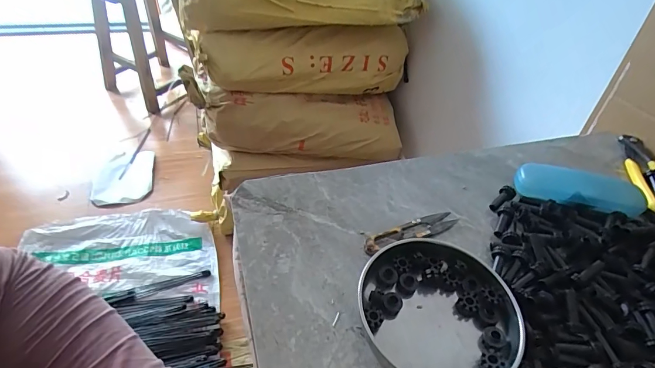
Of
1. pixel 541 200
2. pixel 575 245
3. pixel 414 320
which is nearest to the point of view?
pixel 414 320

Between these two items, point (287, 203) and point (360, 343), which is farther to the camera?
point (287, 203)

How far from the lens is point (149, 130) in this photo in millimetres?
1876

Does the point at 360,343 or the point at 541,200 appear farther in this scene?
the point at 541,200

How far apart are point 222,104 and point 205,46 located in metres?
0.168

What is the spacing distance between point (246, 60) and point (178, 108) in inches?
41.04

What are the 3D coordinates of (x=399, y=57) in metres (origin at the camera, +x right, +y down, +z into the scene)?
(0.225, -0.395, 1.186)

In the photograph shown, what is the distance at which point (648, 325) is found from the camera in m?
0.354

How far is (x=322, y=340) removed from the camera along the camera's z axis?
1.066ft

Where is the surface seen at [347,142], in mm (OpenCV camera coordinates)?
(64, -131, 1199)

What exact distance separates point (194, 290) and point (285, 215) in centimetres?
92.3

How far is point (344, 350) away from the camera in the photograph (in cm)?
32.1

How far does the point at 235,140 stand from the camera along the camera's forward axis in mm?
1154

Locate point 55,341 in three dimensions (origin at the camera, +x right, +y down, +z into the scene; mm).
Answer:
(-178, 103, 247)

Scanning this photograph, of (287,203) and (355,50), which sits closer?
(287,203)

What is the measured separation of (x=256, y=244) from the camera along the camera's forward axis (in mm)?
390

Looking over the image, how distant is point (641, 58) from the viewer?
0.590 metres

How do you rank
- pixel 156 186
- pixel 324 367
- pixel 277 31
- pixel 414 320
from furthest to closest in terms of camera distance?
pixel 156 186
pixel 277 31
pixel 414 320
pixel 324 367

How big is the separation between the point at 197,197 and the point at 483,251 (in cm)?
124.9

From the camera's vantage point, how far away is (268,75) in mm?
1051

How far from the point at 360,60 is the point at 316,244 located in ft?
2.841

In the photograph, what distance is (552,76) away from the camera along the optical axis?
1.633 m

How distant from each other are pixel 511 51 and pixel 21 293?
171.9 cm
